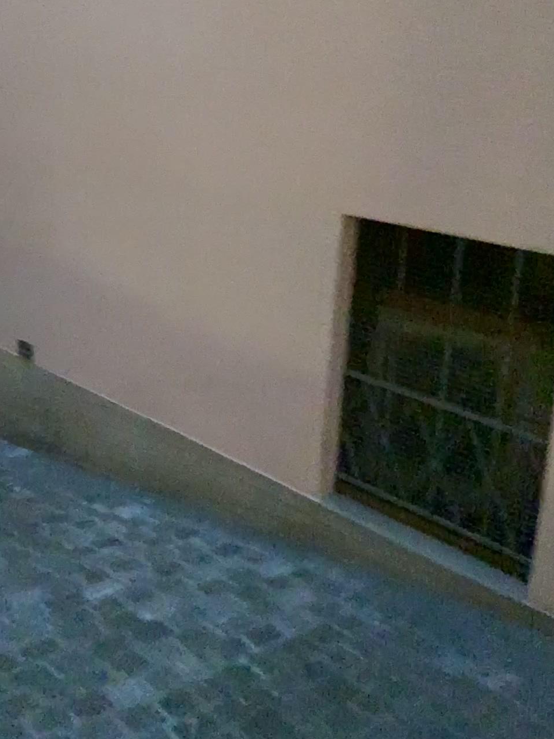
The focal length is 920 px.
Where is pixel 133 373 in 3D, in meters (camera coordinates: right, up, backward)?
(-0.56, -0.02, -3.64)

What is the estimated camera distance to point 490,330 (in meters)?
2.67

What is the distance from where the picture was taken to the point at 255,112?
2932 mm

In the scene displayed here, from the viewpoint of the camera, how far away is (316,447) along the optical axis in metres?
3.03

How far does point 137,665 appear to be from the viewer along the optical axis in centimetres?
244

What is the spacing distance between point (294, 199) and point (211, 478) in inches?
44.0

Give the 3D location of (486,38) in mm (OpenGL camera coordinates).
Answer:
(544, 857, -2331)

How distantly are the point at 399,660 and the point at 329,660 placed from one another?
18 centimetres

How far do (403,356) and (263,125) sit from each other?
2.85 ft

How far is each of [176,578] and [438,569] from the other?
31.3 inches

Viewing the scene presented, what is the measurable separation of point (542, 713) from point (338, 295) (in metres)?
1.29

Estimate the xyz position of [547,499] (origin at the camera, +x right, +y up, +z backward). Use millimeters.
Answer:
(714, -342, -2489)

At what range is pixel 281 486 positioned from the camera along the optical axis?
3.18 meters

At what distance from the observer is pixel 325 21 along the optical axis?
2676 millimetres

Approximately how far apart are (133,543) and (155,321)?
828 mm

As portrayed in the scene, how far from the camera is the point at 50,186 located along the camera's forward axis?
12.5 feet

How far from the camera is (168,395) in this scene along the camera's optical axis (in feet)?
11.5

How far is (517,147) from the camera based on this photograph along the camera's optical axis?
233 cm
